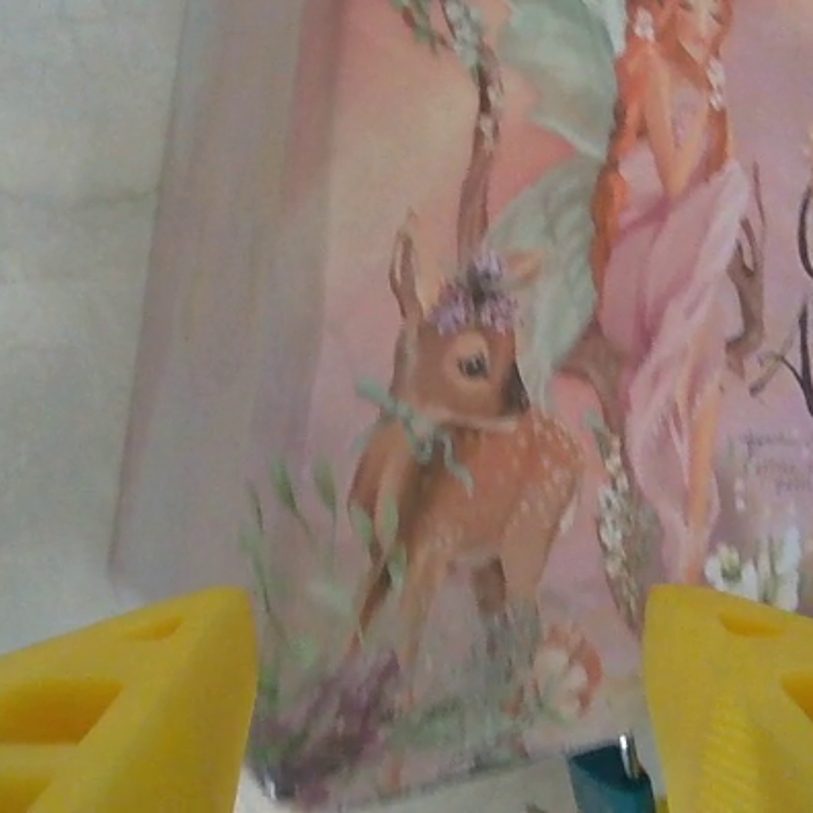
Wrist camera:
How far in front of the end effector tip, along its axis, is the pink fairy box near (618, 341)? It's 2.4 inches.
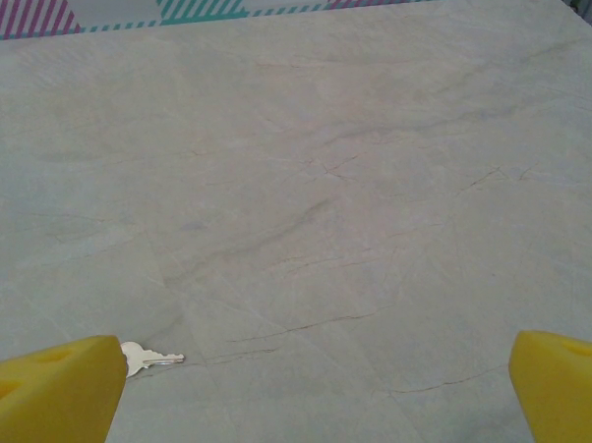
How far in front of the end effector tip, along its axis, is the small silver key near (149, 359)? It's 2.0 inches.
